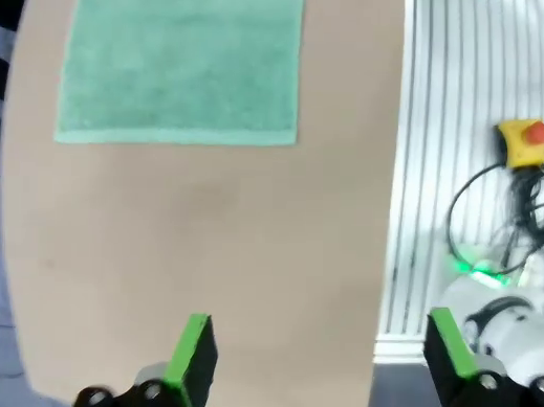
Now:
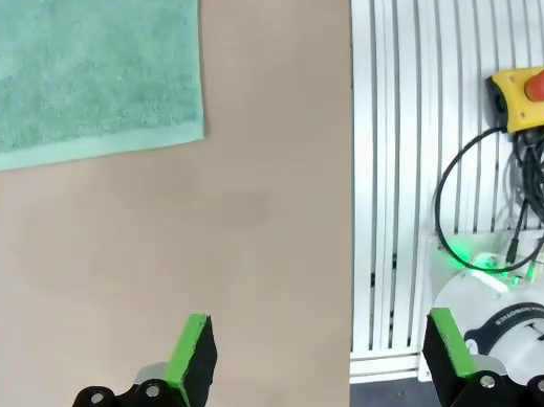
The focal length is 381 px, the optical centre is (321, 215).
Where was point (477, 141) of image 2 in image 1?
[483, 173]
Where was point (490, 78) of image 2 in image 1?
[496, 126]
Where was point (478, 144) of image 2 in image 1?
[483, 176]
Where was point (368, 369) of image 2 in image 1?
[381, 354]
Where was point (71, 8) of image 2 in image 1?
[198, 29]
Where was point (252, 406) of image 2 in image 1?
[295, 359]
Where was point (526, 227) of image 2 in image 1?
[517, 245]
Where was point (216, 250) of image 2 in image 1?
[291, 225]
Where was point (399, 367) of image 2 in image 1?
[411, 352]
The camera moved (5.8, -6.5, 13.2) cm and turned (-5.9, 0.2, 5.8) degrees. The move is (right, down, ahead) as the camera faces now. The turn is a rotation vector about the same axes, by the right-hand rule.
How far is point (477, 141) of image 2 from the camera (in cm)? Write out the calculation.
Same point in image 1: (483, 173)
Lens distortion: too large to triangulate
Depth ≈ 48.3 cm
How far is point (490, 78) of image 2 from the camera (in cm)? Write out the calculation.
Same point in image 1: (496, 126)
Lens distortion: too large to triangulate
Depth ≈ 45.4 cm
